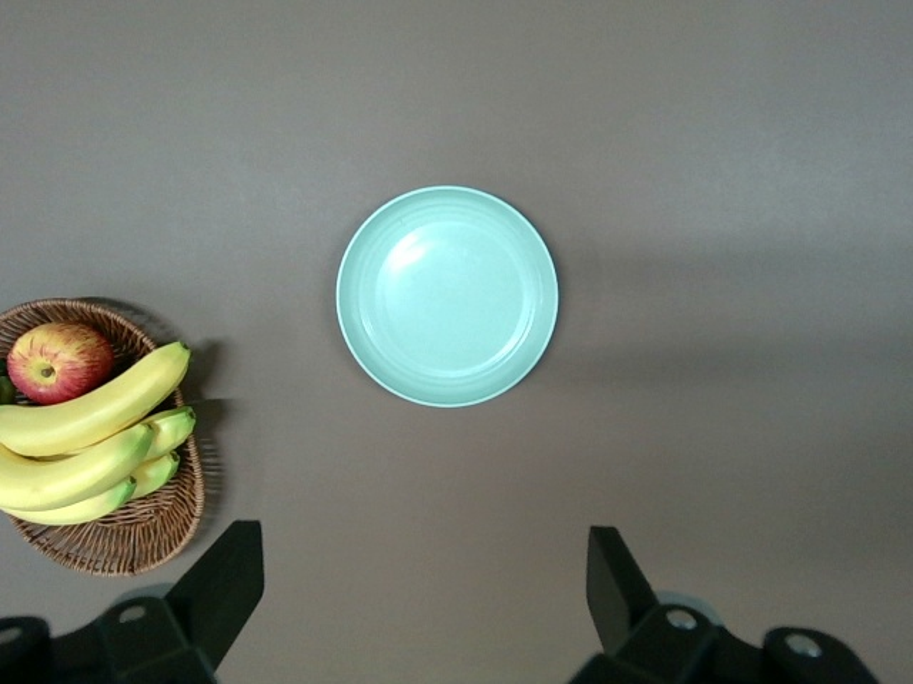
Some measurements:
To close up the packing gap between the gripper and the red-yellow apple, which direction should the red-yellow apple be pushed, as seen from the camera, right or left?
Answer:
right
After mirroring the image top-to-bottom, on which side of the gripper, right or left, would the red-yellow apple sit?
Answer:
left
